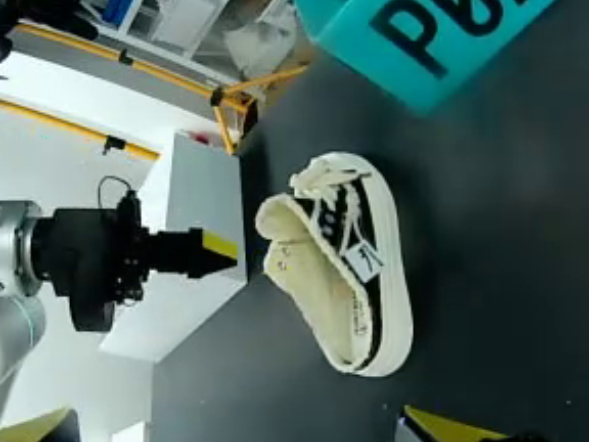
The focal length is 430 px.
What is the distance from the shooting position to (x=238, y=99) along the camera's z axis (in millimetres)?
2486

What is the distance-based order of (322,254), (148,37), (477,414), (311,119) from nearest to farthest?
1. (477,414)
2. (322,254)
3. (311,119)
4. (148,37)

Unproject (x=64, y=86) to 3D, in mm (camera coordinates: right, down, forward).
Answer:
(-1265, -793, 2100)

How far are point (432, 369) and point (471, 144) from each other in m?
0.209

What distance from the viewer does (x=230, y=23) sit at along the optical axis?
251.5 cm

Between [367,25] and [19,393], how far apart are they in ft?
5.578

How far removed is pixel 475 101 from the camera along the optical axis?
39.4 centimetres

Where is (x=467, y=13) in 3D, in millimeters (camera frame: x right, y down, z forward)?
(165, -195, 346)

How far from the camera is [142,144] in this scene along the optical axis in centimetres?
254.5

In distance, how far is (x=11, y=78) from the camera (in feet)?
6.402

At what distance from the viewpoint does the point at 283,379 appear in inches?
19.81

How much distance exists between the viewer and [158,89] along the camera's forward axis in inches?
92.87

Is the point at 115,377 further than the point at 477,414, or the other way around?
the point at 115,377

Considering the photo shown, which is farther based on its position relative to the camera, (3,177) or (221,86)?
(221,86)

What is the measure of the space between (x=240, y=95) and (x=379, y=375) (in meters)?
2.345

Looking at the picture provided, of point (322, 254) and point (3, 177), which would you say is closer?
point (322, 254)

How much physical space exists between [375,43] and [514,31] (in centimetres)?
14.8

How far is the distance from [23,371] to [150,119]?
1607mm

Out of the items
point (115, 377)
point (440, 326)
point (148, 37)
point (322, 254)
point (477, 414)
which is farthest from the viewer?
point (148, 37)

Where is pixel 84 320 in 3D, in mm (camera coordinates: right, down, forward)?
(-181, 84, 334)

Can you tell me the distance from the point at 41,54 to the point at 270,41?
133.4 centimetres

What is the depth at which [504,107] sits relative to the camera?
0.362 m

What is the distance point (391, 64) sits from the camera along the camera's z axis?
39.1cm
